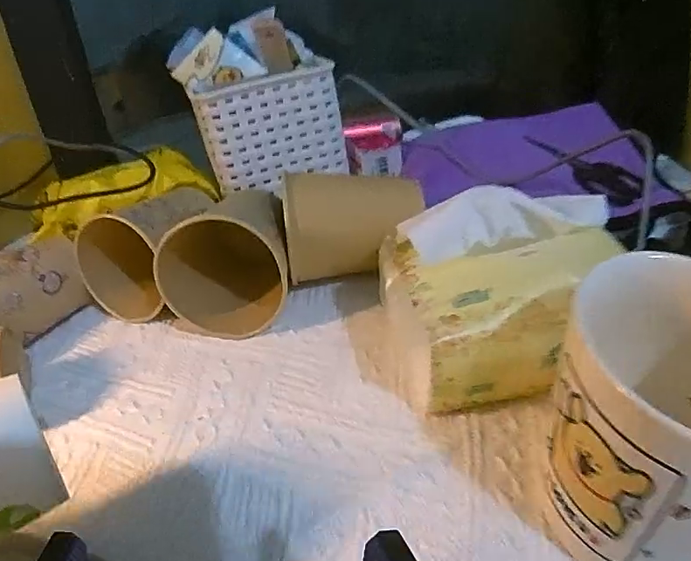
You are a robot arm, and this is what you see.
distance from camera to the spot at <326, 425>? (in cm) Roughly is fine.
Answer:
I'd say 23 cm.
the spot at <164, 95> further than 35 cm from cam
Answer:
Yep.
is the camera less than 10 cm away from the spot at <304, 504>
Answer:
Nope.
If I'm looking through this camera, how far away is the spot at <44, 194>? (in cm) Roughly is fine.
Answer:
Approximately 38 cm.
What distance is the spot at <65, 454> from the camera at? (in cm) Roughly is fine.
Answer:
The depth is 23 cm.
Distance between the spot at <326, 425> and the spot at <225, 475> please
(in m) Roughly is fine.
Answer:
Approximately 0.05 m.
